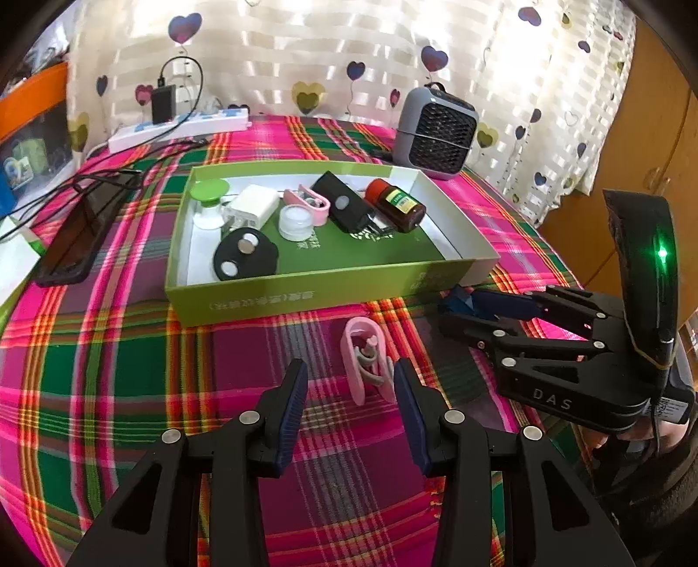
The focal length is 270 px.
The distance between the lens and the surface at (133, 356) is 11.7 centimetres.
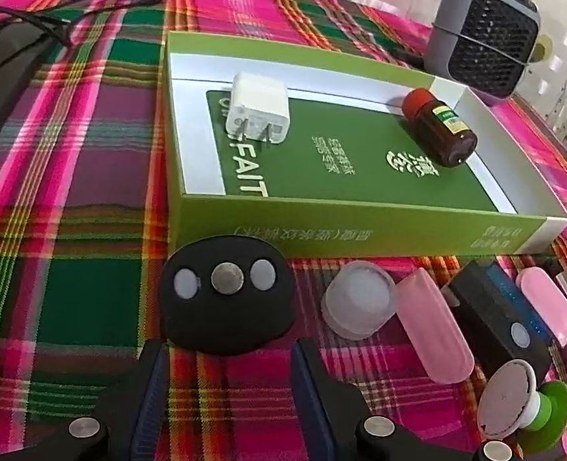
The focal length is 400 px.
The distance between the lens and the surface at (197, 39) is 22.5 centimetres.
